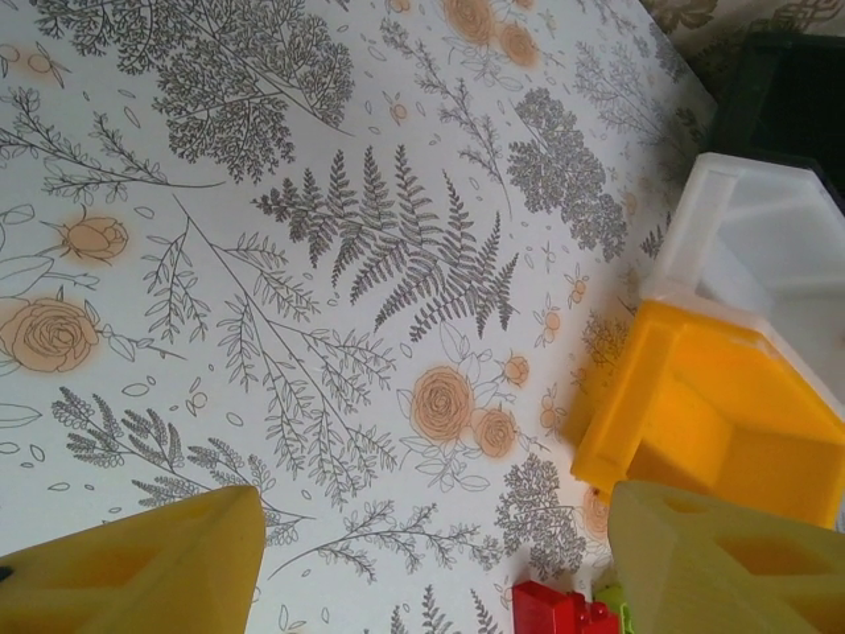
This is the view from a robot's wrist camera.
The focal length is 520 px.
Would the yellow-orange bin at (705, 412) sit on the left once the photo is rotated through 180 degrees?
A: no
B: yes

B: yes

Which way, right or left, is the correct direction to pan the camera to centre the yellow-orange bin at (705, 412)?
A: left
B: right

B: right

